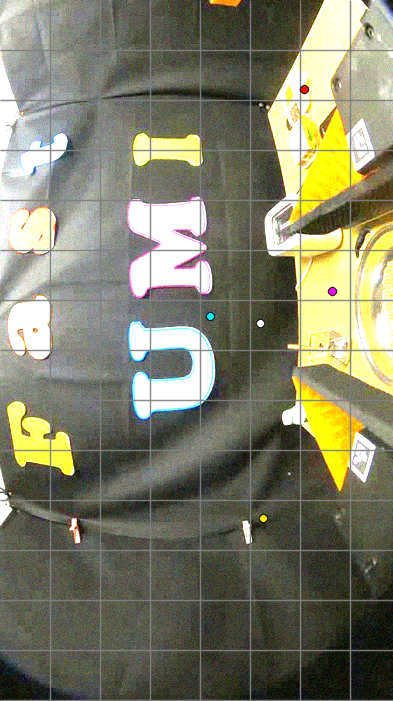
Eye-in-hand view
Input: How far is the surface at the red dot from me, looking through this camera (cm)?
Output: The camera is 44.5 cm from the surface at the red dot.
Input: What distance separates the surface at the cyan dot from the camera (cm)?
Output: Around 96.2 cm.
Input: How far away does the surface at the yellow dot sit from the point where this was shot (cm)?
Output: Estimated at 92.1 cm.
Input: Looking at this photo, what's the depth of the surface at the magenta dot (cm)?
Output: Approximately 67.8 cm.
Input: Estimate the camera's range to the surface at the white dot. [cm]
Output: That's 99.1 cm.
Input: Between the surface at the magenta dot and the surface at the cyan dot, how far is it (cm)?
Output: Straight line: 47.2 cm.
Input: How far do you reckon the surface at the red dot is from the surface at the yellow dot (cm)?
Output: About 142.4 cm apart.
